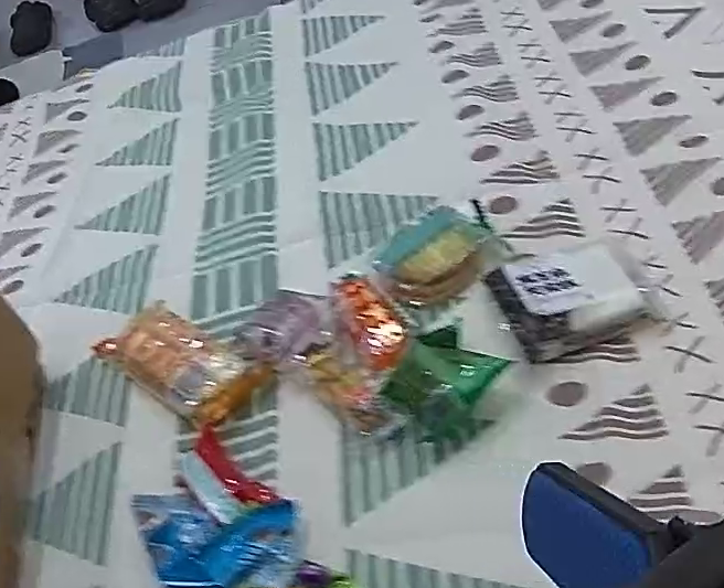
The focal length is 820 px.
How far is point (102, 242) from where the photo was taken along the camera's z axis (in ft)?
1.738

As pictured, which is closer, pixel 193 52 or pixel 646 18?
pixel 646 18

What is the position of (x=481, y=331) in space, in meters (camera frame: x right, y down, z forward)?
(0.058, 0.018, 0.393)

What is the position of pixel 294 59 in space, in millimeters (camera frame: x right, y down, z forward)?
(-52, -186, 633)

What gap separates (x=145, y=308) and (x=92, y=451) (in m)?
0.084

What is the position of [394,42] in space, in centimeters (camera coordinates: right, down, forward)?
(2.8, -19.1, 61.0)

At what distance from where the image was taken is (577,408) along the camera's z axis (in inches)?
13.59

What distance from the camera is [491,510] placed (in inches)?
12.68

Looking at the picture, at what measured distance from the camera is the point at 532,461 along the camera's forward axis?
1.093 ft

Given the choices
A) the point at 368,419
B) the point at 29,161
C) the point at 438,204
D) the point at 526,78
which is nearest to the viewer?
the point at 368,419

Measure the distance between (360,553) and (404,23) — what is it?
0.435 metres

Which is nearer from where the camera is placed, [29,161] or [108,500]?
[108,500]

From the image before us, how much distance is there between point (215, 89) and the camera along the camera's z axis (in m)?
0.634

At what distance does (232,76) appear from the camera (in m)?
0.639

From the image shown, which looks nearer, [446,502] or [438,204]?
[446,502]

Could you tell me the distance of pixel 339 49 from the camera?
0.624 meters

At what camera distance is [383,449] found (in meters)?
0.357

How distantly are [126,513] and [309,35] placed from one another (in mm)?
433

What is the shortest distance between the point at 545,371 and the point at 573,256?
2.28 inches

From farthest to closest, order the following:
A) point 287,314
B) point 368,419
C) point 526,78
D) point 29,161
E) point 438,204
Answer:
point 29,161 → point 526,78 → point 438,204 → point 287,314 → point 368,419

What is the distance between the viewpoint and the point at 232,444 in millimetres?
379

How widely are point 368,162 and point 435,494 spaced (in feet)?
0.799

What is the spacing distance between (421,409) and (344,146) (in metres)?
0.240
